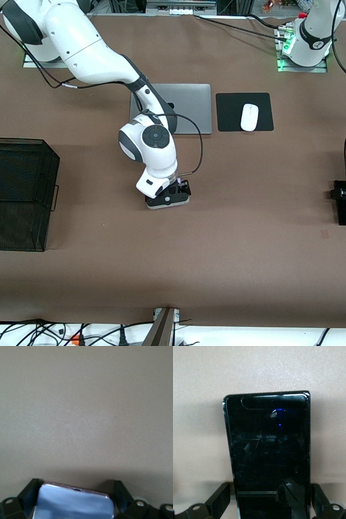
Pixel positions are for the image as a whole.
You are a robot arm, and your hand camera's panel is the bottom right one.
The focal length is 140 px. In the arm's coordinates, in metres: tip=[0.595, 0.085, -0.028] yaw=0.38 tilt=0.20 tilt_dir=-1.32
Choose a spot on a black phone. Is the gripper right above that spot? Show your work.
Black phone: at (269, 454)
Where the gripper would land: (270, 486)
Gap right in the picture ≈ 0.003 m
Gap up in the picture ≈ 0.057 m
Picture right, in the arm's axes = (cos(yaw), sin(yaw)) = (cos(0.38), sin(0.38)) = (0.929, 0.371)
Picture up, in the arm's axes = (-sin(yaw), cos(yaw)) = (-0.371, 0.929)
Move = gap right × picture right + gap up × picture up = 0.003 × (0.929, 0.371) + 0.057 × (-0.371, 0.929) = (-0.018, 0.054) m
New position = tip + move = (0.595, 0.085) + (-0.018, 0.054) = (0.577, 0.139) m
Length of the move = √((-0.018)² + 0.054²) = 0.057 m
Lined up (within 0.02 m)? 0.057 ≥ 0.02, so no
